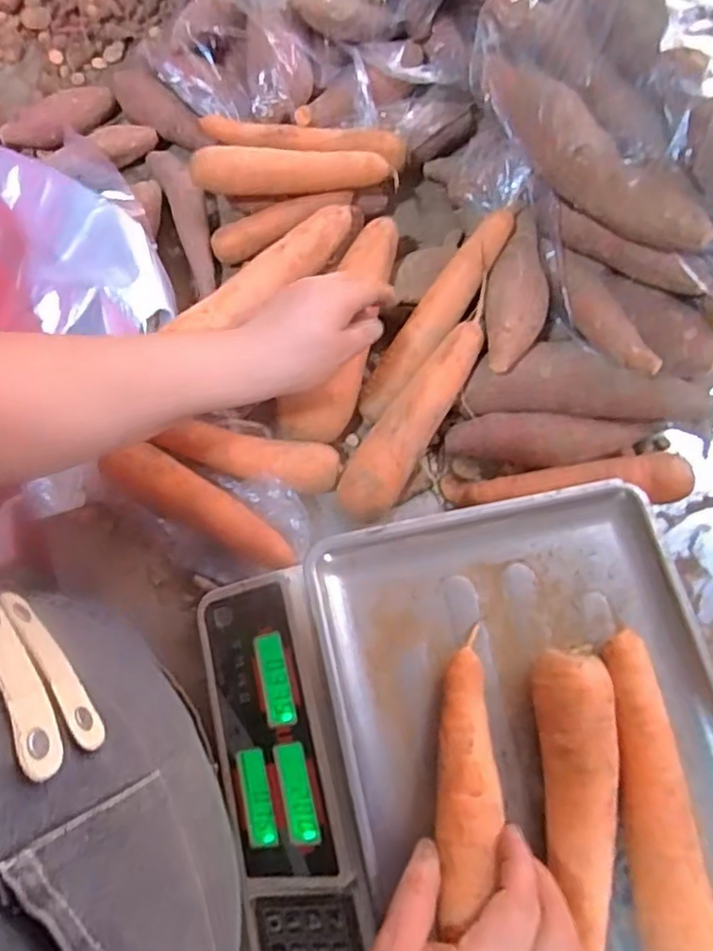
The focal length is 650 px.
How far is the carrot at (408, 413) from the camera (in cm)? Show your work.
Edges: (467, 320), (354, 518)
Physical span ≈ 18.4 cm
Span in pixels = sqrt((467 - 354)^2 + (518 - 320)^2) = 228 px
Distance from the camera = focal length * physical span / span in pixels = 650 * 18.4 / 228 = 52.5 cm
